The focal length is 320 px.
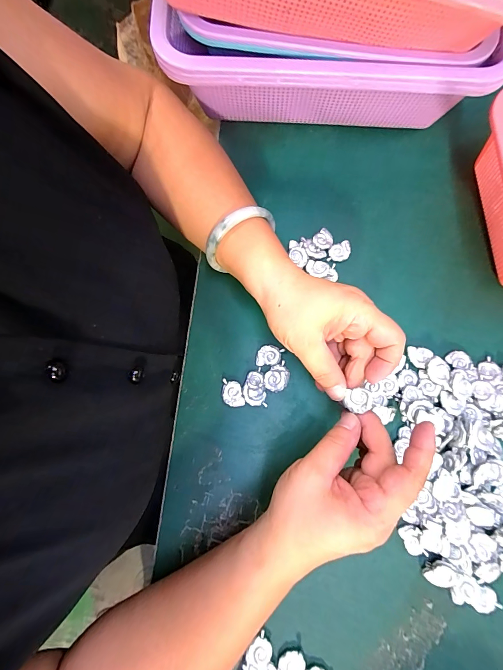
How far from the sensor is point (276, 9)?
21.9 centimetres

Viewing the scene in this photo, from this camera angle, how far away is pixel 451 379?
0.283 metres

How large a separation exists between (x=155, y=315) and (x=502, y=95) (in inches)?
13.58

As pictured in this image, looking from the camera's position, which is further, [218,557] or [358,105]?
[358,105]

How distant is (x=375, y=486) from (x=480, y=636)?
0.188m

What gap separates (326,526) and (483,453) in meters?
0.171

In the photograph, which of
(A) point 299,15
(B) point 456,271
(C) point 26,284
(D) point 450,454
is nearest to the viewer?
(C) point 26,284

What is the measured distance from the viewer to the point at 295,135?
0.333 metres

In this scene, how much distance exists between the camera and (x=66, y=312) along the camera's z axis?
17.0 cm

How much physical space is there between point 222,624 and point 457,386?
0.822 ft

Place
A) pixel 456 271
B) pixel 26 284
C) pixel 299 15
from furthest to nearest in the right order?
pixel 456 271
pixel 299 15
pixel 26 284

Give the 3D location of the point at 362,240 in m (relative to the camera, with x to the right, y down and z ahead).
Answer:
(0.112, -0.097, 0.311)

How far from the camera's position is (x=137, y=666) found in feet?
0.717

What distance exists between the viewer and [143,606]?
24.4 centimetres

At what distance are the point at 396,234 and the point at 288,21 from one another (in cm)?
20.1

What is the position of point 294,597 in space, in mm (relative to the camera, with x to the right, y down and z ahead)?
(36, 214, 279)

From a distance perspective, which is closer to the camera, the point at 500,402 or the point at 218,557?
the point at 218,557

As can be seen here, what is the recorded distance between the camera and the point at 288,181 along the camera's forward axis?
0.323 metres

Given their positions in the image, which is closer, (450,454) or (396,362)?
(396,362)

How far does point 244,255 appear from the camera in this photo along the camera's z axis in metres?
0.249

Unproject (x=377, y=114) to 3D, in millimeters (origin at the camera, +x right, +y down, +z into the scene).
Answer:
(126, -220, 297)

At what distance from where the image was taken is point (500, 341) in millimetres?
300

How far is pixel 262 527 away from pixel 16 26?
32.7 centimetres
